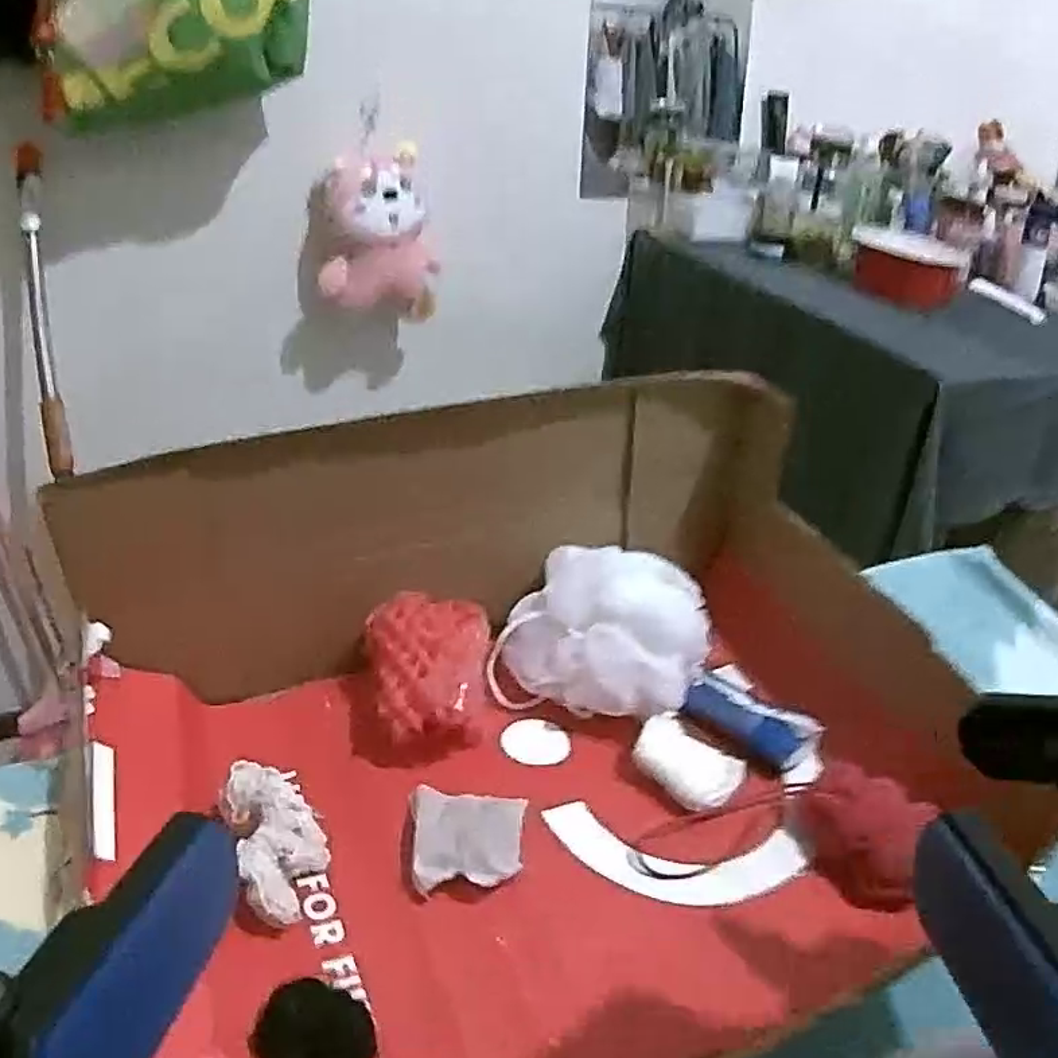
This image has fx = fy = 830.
Query: Say someone nudges the black pompom at (312, 1037) straight away from the middle of the picture. Would it slide right or left?
Result: Left.
Query: Which piece, right or left, would the blue packet at (754, 714) land in if the picture were sliced top to bottom at a point between the blue packet at (754, 714) and the pale scrunchie at (272, 835)?
Result: Right.
Query: If I flick the blue packet at (754, 714) sideways toward whichever left-or-right border of the image is closest, does it go right or left?
Result: Right.
Query: If the arm carries something sideways from the pale scrunchie at (272, 835) to the flat grey-white wipe at (465, 837), which direction does it move across the picture, left or right?
Result: Right.
Query: Pulled directly away from the camera, would the black pompom at (312, 1037) lead the way ahead of the small white roll at (680, 763)?
Result: No.
